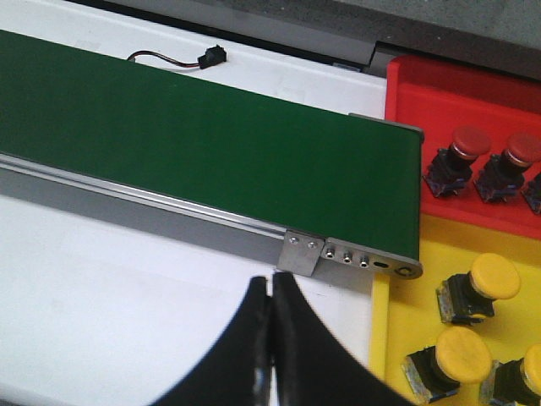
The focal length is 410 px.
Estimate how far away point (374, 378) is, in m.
0.068
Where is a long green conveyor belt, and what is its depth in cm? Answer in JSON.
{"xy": [90, 118], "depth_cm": 39.0}
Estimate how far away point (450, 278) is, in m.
0.374
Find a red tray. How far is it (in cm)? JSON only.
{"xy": [436, 96], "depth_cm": 56.1}
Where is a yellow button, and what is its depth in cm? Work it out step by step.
Pixel: (462, 354)
Opposite edges: (445, 373), (480, 338)
Span in the image = sqrt((480 - 445)^2 + (373 - 338)^2) = 49 px
Physical span: about 3.7 cm
Distance from the camera = focal length * physical span / span in the image = 410 * 3.7 / 49 = 31.0 cm
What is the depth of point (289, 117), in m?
0.418
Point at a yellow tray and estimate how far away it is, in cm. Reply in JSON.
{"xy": [407, 323], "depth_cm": 37.7}
